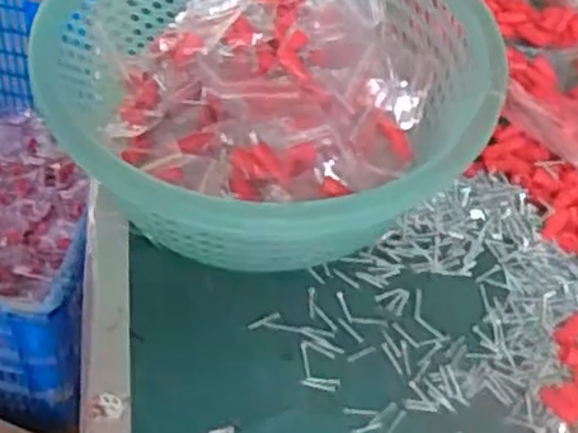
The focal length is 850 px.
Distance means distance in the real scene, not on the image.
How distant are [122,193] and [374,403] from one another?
188 millimetres

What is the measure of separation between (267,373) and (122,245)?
4.76 inches

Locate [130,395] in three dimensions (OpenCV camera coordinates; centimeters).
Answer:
(-8.9, 10.0, 46.9)

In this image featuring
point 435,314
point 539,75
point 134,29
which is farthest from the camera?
point 539,75

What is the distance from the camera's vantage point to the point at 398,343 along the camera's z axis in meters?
0.515

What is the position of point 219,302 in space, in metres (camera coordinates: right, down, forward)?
(-0.043, 0.053, 0.517)

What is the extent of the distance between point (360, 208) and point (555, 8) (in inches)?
15.14

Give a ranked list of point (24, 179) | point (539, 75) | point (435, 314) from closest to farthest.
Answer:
point (435, 314), point (539, 75), point (24, 179)

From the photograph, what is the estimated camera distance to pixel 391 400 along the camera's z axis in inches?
19.43

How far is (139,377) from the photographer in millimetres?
481

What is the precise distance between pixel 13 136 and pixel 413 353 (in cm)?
120.5

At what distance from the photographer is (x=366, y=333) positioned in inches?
20.31

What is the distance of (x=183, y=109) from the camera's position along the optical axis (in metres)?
0.568

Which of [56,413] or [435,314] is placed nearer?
[435,314]

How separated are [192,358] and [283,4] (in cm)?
26.6

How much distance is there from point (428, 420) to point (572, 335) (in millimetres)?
105

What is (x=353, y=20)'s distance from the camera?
1.911ft

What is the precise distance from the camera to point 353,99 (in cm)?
54.3

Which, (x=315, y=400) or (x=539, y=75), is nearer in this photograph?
(x=315, y=400)

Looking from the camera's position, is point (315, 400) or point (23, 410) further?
point (23, 410)

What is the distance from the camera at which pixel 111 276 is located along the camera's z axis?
0.512 m

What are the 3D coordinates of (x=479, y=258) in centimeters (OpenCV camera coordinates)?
(12.3, 2.7, 56.5)

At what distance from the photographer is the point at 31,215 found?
4.578 feet
